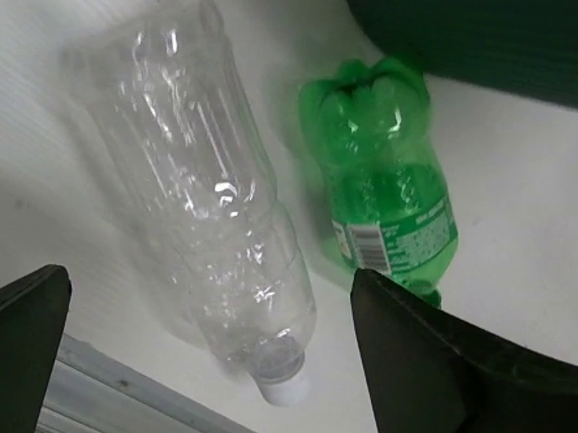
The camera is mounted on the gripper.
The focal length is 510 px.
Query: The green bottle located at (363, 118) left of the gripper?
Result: no
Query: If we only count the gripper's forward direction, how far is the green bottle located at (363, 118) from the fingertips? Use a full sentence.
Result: The fingertips would draw level with the green bottle located at (363, 118) after a forward move of 9.6 centimetres.
